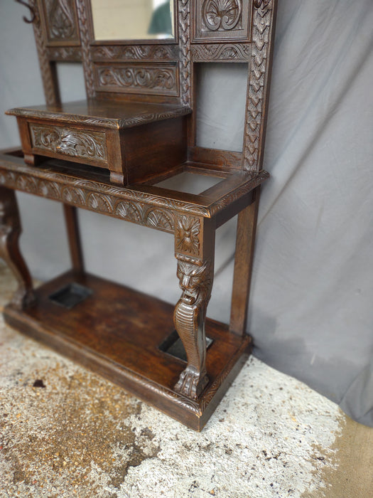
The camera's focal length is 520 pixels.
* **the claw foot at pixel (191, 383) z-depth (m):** 1.69
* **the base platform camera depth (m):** 1.96
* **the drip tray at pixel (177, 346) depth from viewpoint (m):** 1.97
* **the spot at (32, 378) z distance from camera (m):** 1.92
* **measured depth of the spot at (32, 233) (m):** 2.57
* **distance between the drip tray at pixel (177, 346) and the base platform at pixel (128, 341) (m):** 0.19
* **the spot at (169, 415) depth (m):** 1.76
